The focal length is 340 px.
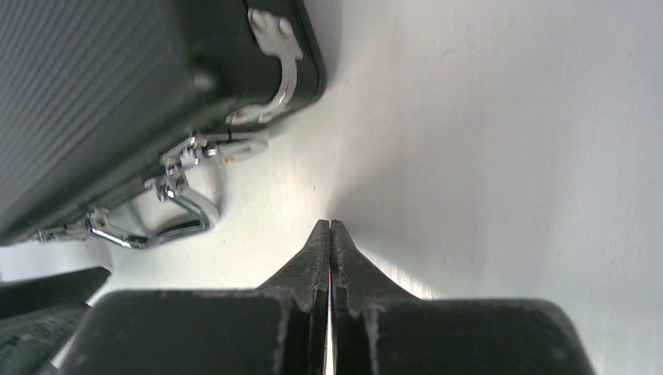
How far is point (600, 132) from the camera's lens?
9.4 cm

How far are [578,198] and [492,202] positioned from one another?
2.4 cm

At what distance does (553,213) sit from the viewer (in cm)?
10.4

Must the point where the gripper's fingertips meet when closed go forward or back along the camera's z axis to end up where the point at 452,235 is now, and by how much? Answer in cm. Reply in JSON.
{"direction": "back", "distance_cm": 2.7}

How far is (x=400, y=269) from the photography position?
137 millimetres

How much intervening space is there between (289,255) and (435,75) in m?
0.11

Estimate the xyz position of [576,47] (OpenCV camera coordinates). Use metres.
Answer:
(0.068, -0.039, 0.093)

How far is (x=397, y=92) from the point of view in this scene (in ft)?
0.41

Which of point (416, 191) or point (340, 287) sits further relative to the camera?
point (416, 191)

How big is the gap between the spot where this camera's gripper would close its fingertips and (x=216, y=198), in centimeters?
8.0

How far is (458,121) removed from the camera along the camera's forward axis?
0.11 metres

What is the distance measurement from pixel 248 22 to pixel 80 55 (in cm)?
6.4

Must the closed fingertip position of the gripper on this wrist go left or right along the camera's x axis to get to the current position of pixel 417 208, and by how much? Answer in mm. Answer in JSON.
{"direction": "right", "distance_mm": 33}

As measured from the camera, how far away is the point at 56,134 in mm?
142

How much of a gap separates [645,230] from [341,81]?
0.356 ft

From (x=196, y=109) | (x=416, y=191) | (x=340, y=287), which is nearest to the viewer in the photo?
(x=340, y=287)

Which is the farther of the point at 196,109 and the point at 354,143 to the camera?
the point at 354,143

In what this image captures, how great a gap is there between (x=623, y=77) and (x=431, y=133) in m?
0.05

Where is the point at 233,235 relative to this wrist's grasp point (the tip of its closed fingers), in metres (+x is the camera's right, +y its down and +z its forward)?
(-0.056, 0.010, 0.042)

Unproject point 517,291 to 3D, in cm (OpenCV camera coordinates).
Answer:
(6.3, 3.5, 11.4)

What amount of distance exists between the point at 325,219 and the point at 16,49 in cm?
15.5

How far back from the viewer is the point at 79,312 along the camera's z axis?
0.724ft

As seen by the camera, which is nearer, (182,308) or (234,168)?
(182,308)

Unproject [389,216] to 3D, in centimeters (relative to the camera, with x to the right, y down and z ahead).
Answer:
(2.2, 1.1, 13.5)

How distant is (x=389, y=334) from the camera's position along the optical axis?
0.03 meters

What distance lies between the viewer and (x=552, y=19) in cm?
9.5

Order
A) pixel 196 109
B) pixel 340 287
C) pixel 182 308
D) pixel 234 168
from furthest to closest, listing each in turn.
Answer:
pixel 234 168, pixel 196 109, pixel 340 287, pixel 182 308
